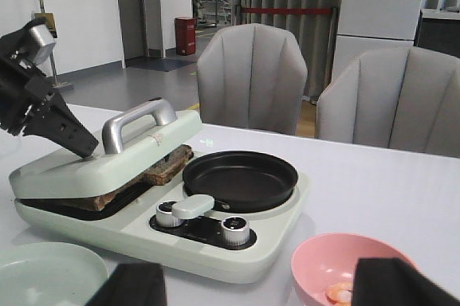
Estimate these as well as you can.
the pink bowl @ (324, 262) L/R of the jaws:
Right.
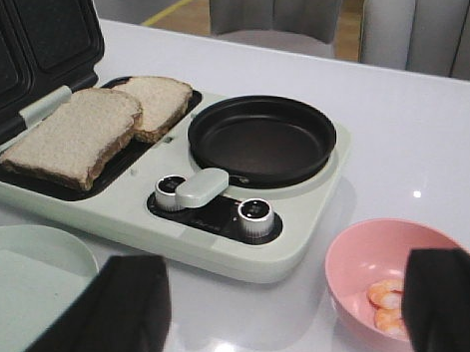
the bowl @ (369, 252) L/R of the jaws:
Right.
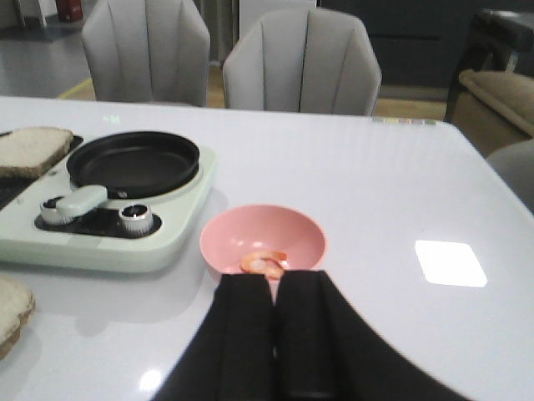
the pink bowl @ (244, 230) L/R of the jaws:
Left.
